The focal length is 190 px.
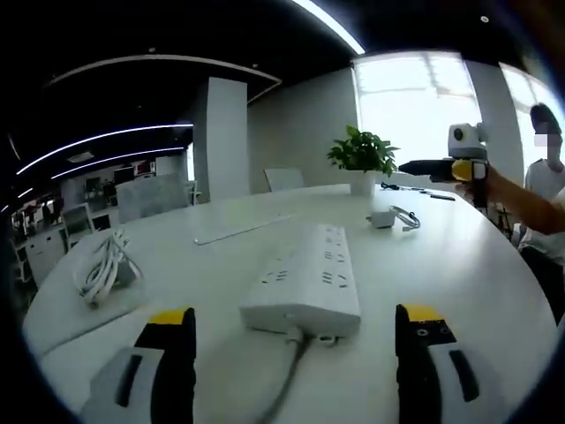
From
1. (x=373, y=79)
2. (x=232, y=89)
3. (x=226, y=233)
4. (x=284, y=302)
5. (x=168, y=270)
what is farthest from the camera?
(x=232, y=89)

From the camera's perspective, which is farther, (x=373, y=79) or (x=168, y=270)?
(x=373, y=79)

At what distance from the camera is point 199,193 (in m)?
2.065

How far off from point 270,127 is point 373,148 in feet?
9.803

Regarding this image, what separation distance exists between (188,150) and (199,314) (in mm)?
5926

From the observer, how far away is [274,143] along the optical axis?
330.8 cm

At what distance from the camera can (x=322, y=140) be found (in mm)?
2649

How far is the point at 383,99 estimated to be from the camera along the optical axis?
1.867 metres

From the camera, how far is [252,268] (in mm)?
227

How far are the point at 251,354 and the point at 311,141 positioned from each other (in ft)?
9.983

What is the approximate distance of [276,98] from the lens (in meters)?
3.011

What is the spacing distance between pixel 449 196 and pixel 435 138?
1.284 m

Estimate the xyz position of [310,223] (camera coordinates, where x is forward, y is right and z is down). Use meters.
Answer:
(0.421, 0.044, 0.003)

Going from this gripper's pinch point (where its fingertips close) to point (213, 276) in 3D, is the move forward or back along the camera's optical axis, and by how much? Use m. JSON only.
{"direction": "forward", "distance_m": 0.080}

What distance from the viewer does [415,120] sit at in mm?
1682

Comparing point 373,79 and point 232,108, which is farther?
point 232,108

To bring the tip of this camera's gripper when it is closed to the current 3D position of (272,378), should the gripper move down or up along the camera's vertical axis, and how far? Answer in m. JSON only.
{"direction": "down", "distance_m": 0.044}

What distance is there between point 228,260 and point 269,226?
17.1 centimetres

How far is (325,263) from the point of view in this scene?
0.170 metres

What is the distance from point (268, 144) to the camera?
339.9 cm

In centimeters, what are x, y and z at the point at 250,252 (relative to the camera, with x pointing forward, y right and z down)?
(27.5, -6.2, 4.6)

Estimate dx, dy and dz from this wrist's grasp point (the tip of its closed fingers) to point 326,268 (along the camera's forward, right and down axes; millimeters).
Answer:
(37, 34, -8)

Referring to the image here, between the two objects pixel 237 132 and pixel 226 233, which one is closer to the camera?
pixel 226 233

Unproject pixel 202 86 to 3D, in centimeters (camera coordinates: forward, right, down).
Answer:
(218.1, -144.5, -222.0)

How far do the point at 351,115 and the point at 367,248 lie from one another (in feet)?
8.570

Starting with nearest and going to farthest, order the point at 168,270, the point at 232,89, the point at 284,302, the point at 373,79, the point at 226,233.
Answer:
the point at 284,302
the point at 168,270
the point at 226,233
the point at 373,79
the point at 232,89

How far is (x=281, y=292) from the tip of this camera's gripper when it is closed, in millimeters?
5
